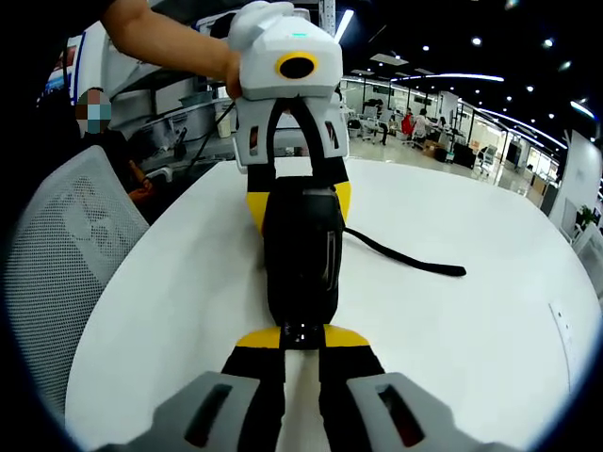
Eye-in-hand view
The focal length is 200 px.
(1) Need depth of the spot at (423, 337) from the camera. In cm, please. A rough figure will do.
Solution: 12
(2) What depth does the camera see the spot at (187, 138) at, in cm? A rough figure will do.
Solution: 102
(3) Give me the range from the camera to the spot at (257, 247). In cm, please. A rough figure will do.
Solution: 20
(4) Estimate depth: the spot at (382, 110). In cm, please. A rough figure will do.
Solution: 430
